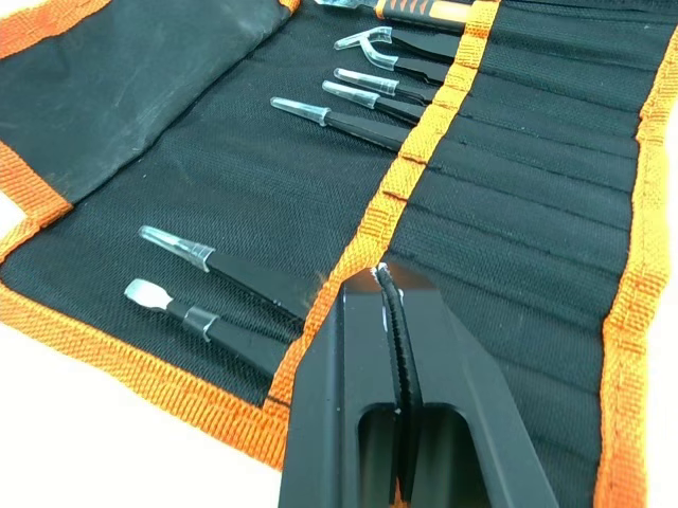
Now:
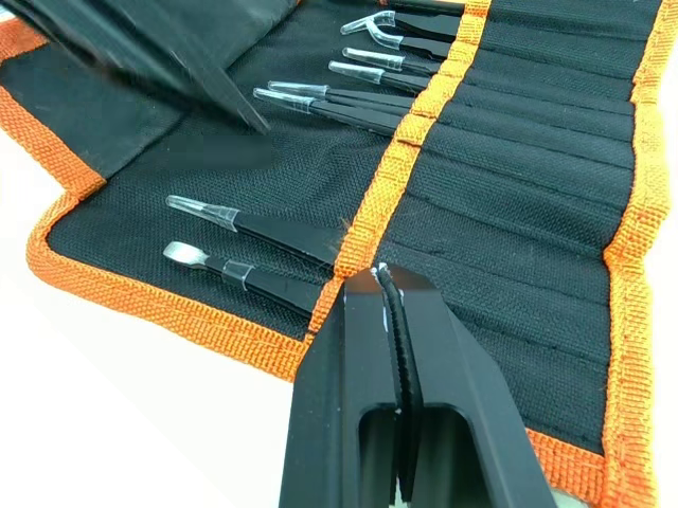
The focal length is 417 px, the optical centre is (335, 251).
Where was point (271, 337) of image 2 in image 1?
[227, 401]
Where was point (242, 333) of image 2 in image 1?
[196, 395]
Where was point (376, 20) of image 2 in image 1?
[371, 37]
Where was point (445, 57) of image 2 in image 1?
[442, 82]
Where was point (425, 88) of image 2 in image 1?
[418, 120]
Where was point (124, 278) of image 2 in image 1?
[75, 322]
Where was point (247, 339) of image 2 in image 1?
[201, 402]
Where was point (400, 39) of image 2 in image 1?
[395, 60]
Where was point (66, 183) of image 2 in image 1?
[27, 209]
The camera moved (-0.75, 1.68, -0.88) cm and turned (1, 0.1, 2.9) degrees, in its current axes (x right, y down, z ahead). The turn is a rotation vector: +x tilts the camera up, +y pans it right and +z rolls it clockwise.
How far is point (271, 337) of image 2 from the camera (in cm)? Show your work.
In image 1: (227, 401)
Lens distortion: small
With the camera's turn undone = (227, 401) rotated by (-1, -0.1, -2.9) degrees = (233, 415)
Shift in y = 415 − 337 = 78 px
Pixels from centre = 415 − 251 = 164 px
Depth = (focal length × move down − pixels from centre × move ahead) / shift = (417 × 1.68 − 164 × (-0.88)) / 78 = (700.56 − (-144.32)) / 78 = 844.88 / 78 = 10.8 cm
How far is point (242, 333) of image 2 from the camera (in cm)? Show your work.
In image 1: (196, 395)
Lens distortion: small
With the camera's turn undone = (196, 395) rotated by (-1, -0.1, -2.9) degrees = (202, 410)
Shift in y = 410 − 333 = 77 px
Pixels from centre = 410 − 251 = 159 px
Depth = (focal length × move down − pixels from centre × move ahead) / shift = (417 × 1.68 − 159 × (-0.88)) / 77 = (700.56 − (-139.92)) / 77 = 840.48 / 77 = 10.9 cm
